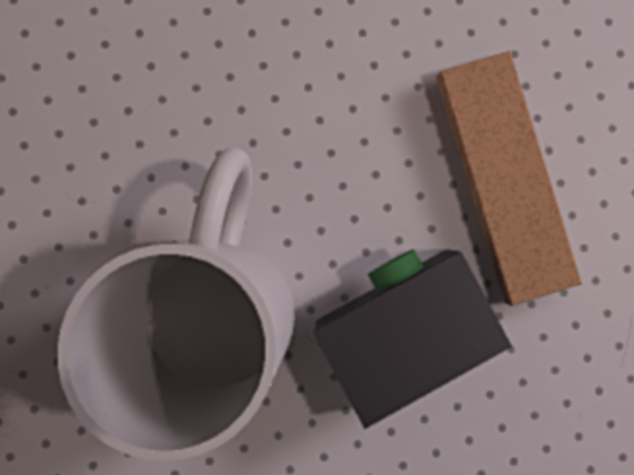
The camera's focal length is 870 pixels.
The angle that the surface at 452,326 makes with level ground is 0 degrees.
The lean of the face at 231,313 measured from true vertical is 90 degrees.
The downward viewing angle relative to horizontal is 88 degrees.
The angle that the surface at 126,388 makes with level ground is 90 degrees.
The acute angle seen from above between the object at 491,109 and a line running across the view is 73 degrees.
